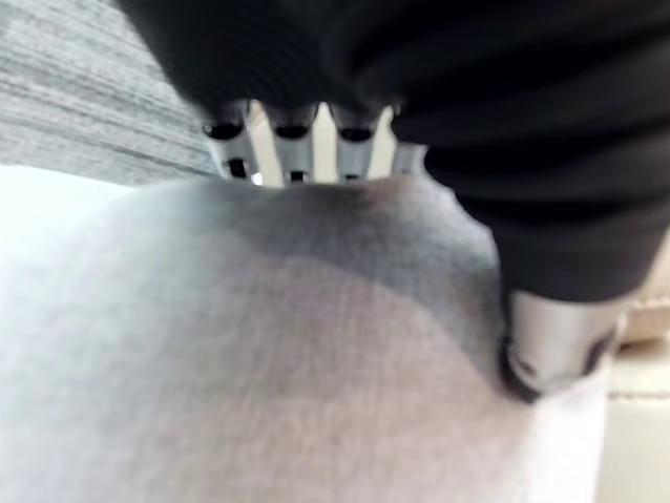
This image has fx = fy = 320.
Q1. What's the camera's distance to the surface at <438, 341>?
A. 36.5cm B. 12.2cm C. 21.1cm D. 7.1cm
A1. D.

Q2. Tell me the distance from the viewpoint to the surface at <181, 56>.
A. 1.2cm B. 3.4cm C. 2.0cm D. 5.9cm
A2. D.

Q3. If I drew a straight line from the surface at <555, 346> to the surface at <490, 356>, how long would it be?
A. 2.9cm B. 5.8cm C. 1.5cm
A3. C.

